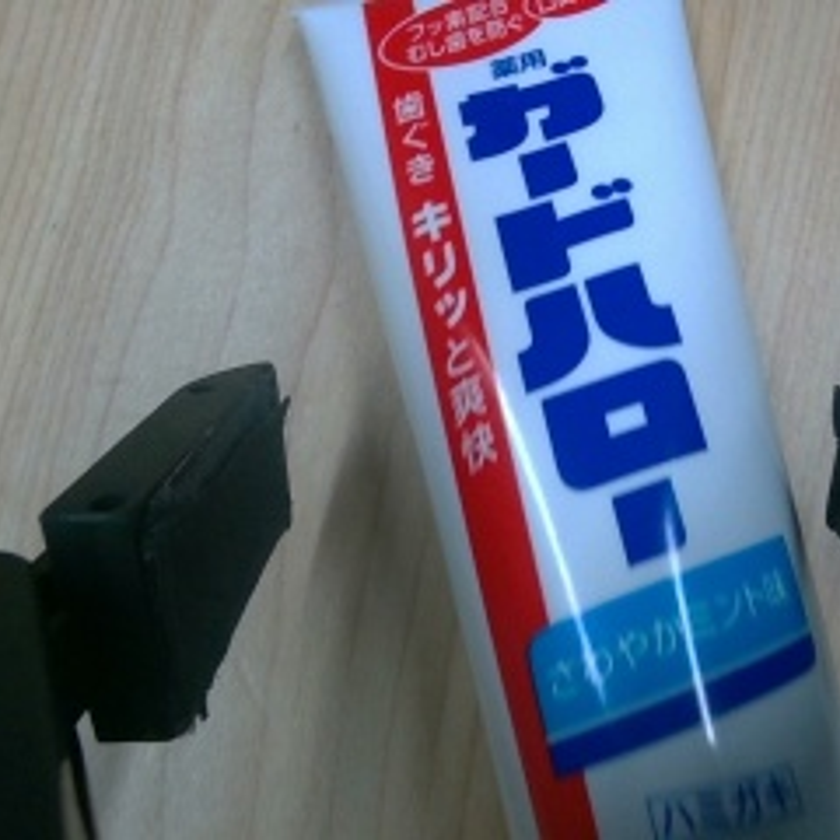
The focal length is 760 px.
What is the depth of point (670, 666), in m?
0.082
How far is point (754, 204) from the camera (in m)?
0.123
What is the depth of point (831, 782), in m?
0.084
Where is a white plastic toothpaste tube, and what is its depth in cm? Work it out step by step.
Location: (586, 421)
Opposite edges: (424, 458), (758, 380)
Apparent size = √((758 − 424)² + (458 − 380)²) = 343 px
True size ≈ 4.1 cm
Depth = focal length × true size / apparent size = 760 × 4.1 / 343 = 9.1 cm
